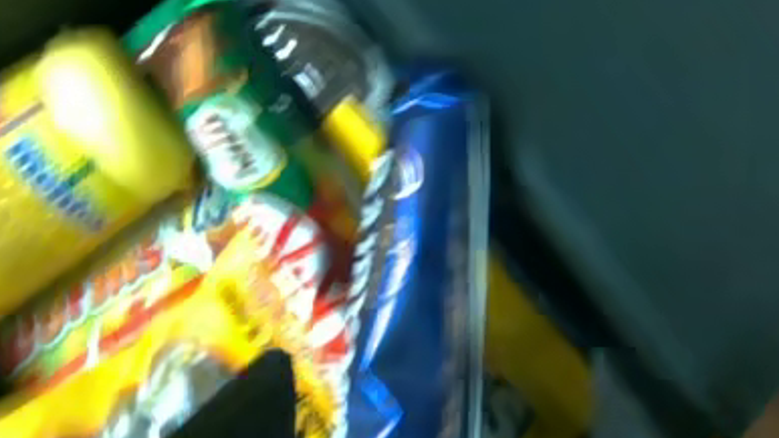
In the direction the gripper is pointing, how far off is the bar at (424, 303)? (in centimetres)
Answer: approximately 3.8 cm
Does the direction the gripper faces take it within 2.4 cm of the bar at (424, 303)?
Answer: yes
